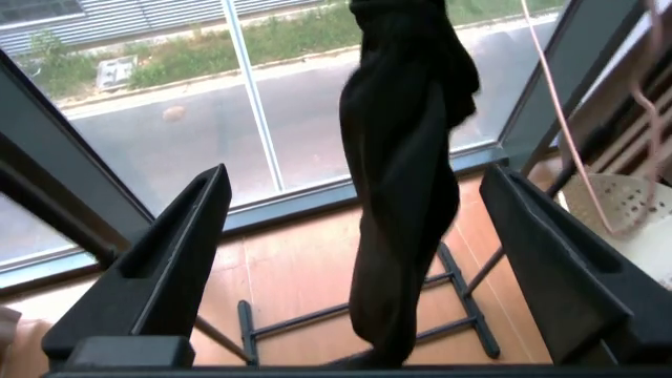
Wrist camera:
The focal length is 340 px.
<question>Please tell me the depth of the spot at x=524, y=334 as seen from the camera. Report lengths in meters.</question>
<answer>1.059 m.</answer>
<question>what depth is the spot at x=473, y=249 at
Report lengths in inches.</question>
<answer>48.6 in.</answer>
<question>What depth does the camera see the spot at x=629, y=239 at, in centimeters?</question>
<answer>111.3 cm.</answer>
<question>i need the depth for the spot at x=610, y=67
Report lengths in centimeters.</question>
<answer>104.4 cm.</answer>
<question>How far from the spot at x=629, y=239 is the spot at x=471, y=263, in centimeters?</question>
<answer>50.2 cm.</answer>
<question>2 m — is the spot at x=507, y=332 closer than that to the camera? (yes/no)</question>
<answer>Yes.</answer>
